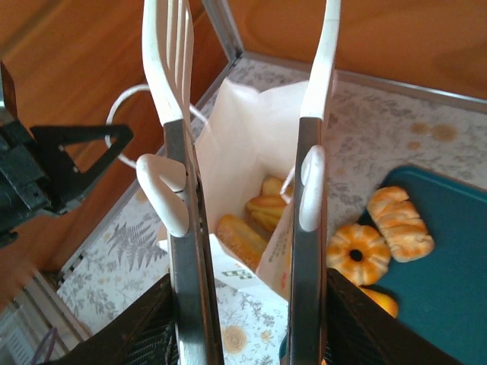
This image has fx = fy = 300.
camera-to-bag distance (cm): 37.3
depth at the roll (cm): 41.7
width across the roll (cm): 5.9
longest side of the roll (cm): 11.1
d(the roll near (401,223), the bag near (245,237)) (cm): 22.5
